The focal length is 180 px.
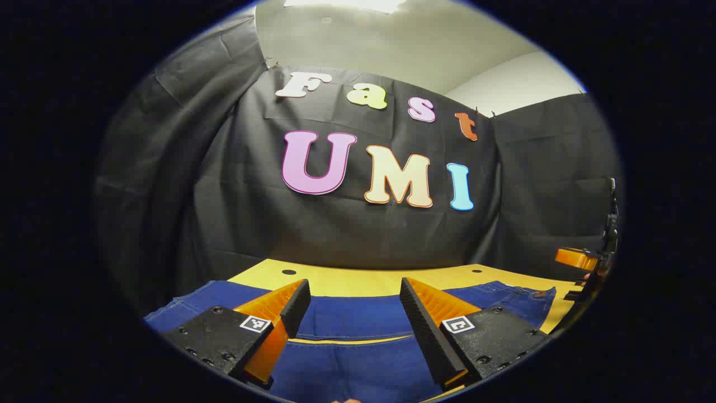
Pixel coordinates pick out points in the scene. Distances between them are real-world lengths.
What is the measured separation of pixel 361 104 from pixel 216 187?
0.955 m

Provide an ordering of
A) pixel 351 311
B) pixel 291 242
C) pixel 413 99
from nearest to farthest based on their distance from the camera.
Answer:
pixel 351 311 → pixel 291 242 → pixel 413 99

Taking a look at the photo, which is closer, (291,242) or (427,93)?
(291,242)

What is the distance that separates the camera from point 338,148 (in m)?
0.805

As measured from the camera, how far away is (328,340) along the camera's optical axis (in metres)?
0.209

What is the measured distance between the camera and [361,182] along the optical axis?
0.804 metres

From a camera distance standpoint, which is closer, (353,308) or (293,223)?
(353,308)

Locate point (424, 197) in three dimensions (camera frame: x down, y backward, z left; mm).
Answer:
(-47, -871, -342)

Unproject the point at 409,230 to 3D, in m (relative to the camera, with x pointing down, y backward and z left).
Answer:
(0.132, -0.829, -0.249)

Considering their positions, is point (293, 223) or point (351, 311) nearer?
point (351, 311)

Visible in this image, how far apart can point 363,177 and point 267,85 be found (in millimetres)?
1014

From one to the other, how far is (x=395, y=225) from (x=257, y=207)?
63.1 cm

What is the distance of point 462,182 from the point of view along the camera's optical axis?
921 mm

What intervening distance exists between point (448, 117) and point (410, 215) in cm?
85.9

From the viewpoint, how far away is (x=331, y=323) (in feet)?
0.839

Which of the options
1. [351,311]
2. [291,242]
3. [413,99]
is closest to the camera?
[351,311]

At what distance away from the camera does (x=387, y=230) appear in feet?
2.634

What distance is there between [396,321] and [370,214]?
1.849ft

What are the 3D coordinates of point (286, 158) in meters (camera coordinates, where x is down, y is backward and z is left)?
(-0.249, -0.749, 0.326)

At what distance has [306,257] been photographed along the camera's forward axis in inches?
28.21

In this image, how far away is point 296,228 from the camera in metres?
0.716

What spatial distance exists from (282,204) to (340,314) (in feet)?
1.885

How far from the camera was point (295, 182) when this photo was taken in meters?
0.740
